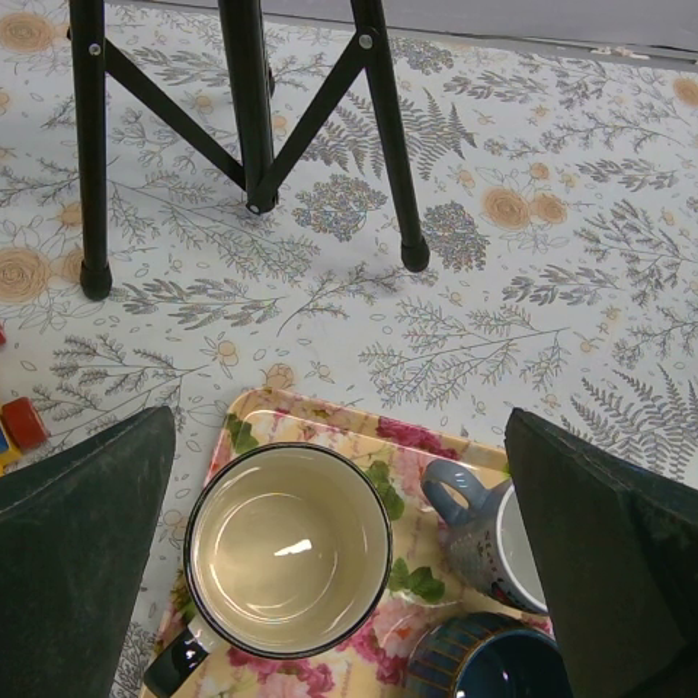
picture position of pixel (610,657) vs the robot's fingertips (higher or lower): Lower
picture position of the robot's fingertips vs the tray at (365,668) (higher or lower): Higher
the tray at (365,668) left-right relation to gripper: Right
